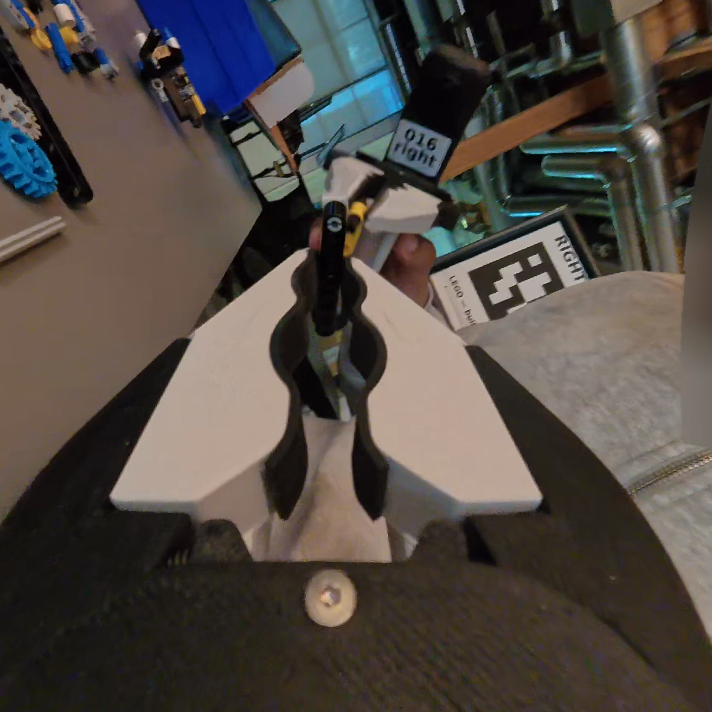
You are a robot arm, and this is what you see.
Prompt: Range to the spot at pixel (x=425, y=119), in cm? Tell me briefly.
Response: 28 centimetres from the camera.

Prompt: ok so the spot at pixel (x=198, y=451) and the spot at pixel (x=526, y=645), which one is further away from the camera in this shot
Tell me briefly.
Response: The spot at pixel (x=198, y=451) is farther.

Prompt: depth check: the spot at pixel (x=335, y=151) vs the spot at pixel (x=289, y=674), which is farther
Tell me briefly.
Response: It's the spot at pixel (x=335, y=151).

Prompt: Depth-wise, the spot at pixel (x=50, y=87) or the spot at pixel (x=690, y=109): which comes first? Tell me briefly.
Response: The spot at pixel (x=50, y=87).

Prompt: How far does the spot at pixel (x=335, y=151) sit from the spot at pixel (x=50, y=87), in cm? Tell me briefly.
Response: Roughly 14 centimetres.

